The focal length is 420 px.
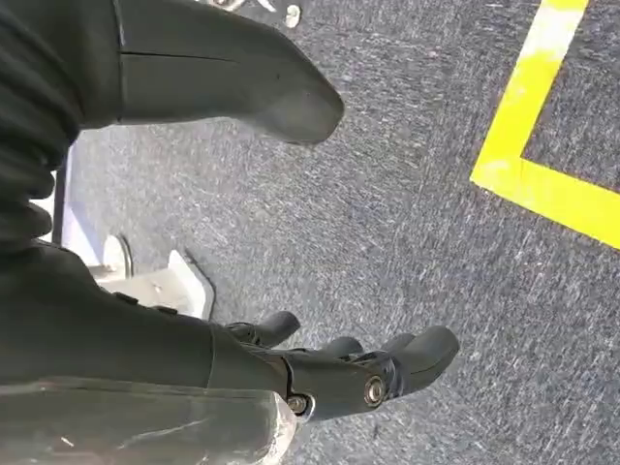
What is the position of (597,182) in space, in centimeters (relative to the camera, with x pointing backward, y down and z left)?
(-54.3, -6.9, -39.3)

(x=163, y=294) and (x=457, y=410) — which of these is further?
(x=163, y=294)

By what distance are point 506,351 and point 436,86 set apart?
47.1 cm

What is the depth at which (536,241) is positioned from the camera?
61.0 cm

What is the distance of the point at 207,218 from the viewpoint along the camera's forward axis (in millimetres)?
1423

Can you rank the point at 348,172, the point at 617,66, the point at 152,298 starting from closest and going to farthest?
the point at 617,66 → the point at 348,172 → the point at 152,298

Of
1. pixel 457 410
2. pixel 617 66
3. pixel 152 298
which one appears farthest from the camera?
pixel 152 298

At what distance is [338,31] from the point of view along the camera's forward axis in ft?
3.019

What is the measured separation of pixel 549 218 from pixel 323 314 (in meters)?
0.563

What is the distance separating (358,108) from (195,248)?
0.861 meters

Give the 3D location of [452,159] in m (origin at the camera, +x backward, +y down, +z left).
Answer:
(-0.715, -0.128, -0.250)

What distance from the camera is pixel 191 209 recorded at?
4.958 feet

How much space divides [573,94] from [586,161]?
3.81 inches

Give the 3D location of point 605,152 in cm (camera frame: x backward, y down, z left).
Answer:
(-53.3, -10.8, -39.9)

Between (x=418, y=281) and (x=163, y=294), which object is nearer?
(x=418, y=281)

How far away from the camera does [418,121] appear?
0.769 metres

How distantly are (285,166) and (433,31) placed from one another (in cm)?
49.3

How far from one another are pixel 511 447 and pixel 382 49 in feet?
2.491

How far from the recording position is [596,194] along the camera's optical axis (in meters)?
0.543

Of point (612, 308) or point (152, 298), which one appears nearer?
point (612, 308)

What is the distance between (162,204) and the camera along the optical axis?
5.600ft

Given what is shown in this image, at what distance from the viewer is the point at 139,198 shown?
6.224ft

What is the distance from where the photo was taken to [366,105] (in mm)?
871
